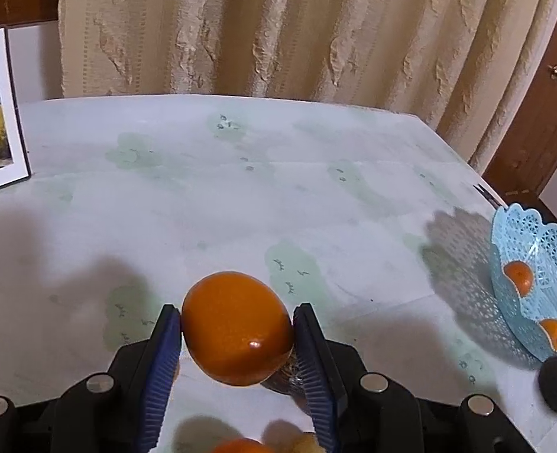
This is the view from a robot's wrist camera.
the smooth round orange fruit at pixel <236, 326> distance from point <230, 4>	64.5 cm
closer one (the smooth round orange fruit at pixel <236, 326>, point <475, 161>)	the smooth round orange fruit at pixel <236, 326>
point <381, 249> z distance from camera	32.8 cm
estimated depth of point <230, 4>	57.7 cm
